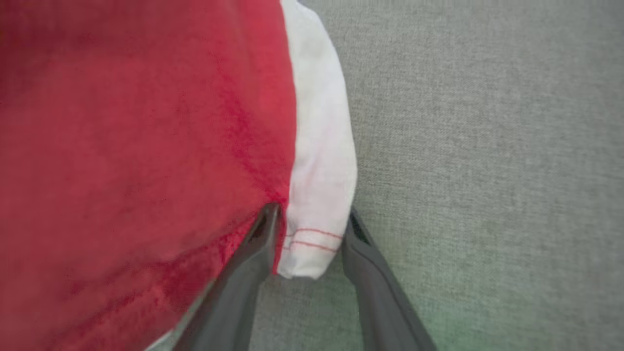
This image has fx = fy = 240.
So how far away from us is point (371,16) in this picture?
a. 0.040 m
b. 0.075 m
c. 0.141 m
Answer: c
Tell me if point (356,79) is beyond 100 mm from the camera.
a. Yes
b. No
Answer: a
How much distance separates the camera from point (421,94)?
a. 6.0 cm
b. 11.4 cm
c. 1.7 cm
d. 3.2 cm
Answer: b
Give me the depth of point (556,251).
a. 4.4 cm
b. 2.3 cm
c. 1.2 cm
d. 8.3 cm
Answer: d
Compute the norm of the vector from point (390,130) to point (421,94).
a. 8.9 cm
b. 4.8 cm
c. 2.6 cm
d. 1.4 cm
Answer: c
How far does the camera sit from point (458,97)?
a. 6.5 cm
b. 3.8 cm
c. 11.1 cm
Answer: c
